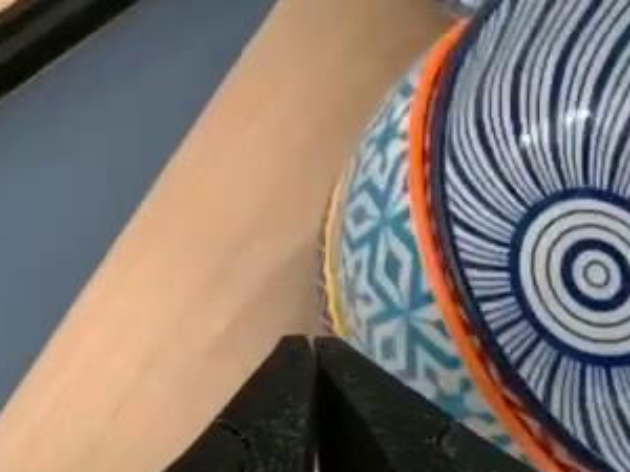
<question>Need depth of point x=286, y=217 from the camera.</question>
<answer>9.0 in</answer>
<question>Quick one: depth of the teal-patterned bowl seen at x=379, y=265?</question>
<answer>5.1 in</answer>
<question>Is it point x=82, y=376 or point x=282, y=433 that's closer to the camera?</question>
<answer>point x=282, y=433</answer>
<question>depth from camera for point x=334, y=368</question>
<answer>3.6 in</answer>
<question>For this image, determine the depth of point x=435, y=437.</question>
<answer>2.8 in</answer>
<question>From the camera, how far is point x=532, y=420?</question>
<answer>4.4 in</answer>
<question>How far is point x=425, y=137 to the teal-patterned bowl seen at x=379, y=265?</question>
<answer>1.0 in</answer>
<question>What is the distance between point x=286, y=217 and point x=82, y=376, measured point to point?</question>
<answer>3.3 in</answer>
